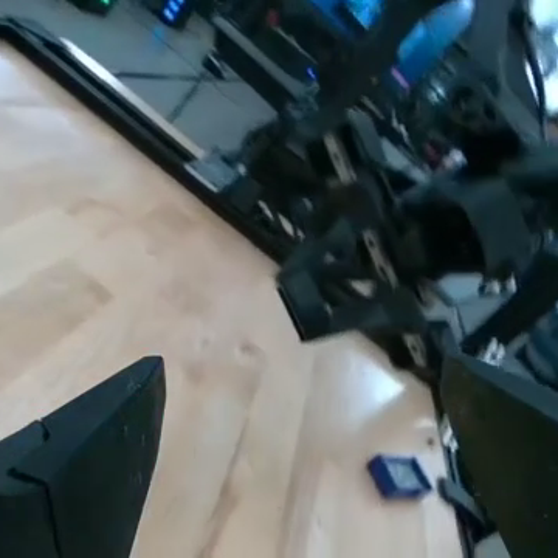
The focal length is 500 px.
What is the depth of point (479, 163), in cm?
36.5
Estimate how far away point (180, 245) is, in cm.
52.3
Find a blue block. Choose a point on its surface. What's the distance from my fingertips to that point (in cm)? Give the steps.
Where the fingertips would meet: at (301, 371), depth ≈ 11.0 cm
Blue block: at (397, 473), depth ≈ 43.9 cm
Ahead = object depth − fingertip depth = 43.9 − 11.0 = 32.9 cm
Right of the fingertips ≈ 11.5 cm
Down from the fingertips ≈ 14.7 cm
Straight-line distance = √(ahead² + right² + down²) = √(32.9² + 11.5² + 14.7²) = 37.8 cm
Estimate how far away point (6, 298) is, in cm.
32.2
